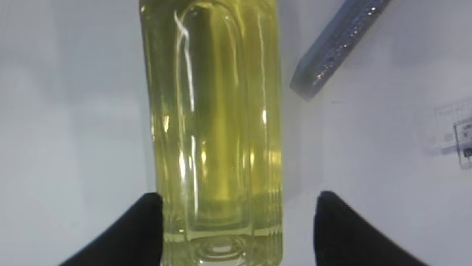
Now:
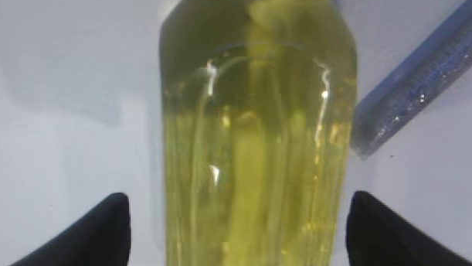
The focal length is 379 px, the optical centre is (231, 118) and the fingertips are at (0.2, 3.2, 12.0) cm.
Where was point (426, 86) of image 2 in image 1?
[345, 38]
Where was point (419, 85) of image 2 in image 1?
[340, 38]
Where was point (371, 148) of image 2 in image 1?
[313, 91]
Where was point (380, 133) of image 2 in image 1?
[318, 79]
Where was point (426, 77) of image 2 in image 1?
[344, 32]
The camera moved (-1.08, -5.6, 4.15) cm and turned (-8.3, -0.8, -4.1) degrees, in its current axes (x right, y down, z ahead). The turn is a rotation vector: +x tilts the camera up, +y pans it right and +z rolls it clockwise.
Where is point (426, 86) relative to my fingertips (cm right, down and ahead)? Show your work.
Match in image 1: (345, 38)
Lens distortion: small
Without the rotation = (345, 38) rotated by (8.3, 0.8, 4.1) degrees = (363, -13)
Shift in y = -13 - 86 = -99 px
Pixels from centre = -13 - 118 = -131 px
Depth = (focal length × move down - pixels from centre × move ahead) / shift = (379 × (-5.6) - (-131) × 4.15) / (-99) = (-2122.4 - (-543.65)) / (-99) = -1578.75 / (-99) = 15.9 cm
Right of the camera = (x - centre x) × depth / focal length = (426 - 231) × 15.9 / 379 = 8.2 cm
Down from the camera = (y - centre y) × depth / focal length = (86 - 118) × 15.9 / 379 = -1.3 cm
Offset = (right, down, depth) - fingertips = (8.2, -1.3, 15.9) - (0.2, 3.2, 12.0) = (8.0, -4.5, 3.9) cm
If I closed now, would that point be between the fingertips? no
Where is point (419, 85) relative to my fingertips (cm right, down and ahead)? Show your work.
Match in image 1: (340, 38)
Lens distortion: small
Without the rotation = (340, 38) rotated by (8.3, 0.8, 4.1) degrees = (358, -13)
Shift in y = -13 - 85 = -98 px
Pixels from centre = -13 - 118 = -131 px
Depth = (focal length × move down - pixels from centre × move ahead) / shift = (379 × (-5.6) - (-131) × 4.15) / (-98) = (-2122.4 - (-543.65)) / (-98) = -1578.75 / (-98) = 16.1 cm
Right of the camera = (x - centre x) × depth / focal length = (419 - 231) × 16.1 / 379 = 8.0 cm
Down from the camera = (y - centre y) × depth / focal length = (85 - 118) × 16.1 / 379 = -1.4 cm
Offset = (right, down, depth) - fingertips = (8.0, -1.4, 16.1) - (0.2, 3.2, 12.0) = (7.8, -4.6, 4.1) cm
If I closed now, would that point be between the fingertips? no
